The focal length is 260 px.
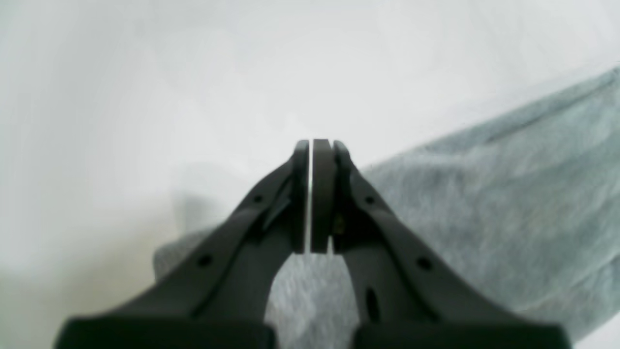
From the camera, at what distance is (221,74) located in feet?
0.72

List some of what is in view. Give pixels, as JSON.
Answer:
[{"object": "cloth", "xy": [485, 203]}]

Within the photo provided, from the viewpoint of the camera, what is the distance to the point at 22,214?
8.16 inches

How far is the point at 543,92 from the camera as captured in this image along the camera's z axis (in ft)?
0.62

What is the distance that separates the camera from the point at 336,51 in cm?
21.5

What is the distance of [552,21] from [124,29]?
0.38 meters

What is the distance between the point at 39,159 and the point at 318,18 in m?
0.27

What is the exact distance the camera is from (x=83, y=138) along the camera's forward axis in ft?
0.72

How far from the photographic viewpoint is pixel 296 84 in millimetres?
209

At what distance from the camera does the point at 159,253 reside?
0.18 m

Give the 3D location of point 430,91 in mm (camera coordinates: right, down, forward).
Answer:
(87, -64, 197)

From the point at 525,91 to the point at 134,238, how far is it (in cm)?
30.3

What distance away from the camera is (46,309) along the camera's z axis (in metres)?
0.18

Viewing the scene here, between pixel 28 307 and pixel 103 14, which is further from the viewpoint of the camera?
pixel 103 14

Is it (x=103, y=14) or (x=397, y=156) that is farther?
(x=103, y=14)

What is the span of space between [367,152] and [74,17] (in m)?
0.33

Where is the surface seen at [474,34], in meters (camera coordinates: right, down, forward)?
(0.128, -0.115, 0.210)
